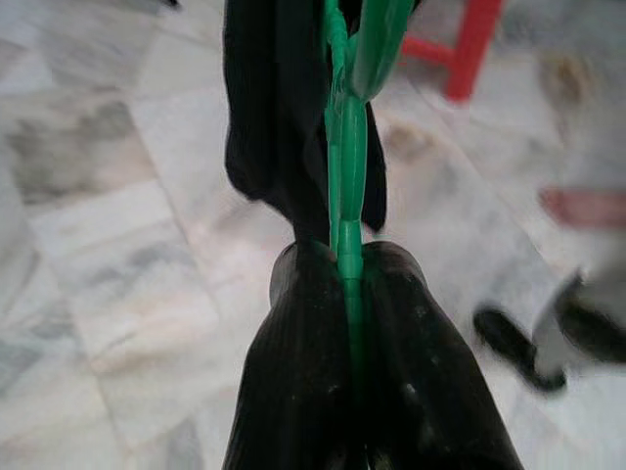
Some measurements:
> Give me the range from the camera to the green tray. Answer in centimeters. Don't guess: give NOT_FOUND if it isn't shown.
NOT_FOUND
> Give a pixel on a green bar, and its distance along the optical axis in centimeters. Don't guess: give NOT_FOUND if it isn't shown.
(x=347, y=245), 8.0 cm
> distance point (x=94, y=180) and point (x=494, y=147)
Answer in centimeters.
93.0 cm
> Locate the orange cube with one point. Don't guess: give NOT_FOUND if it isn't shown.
NOT_FOUND
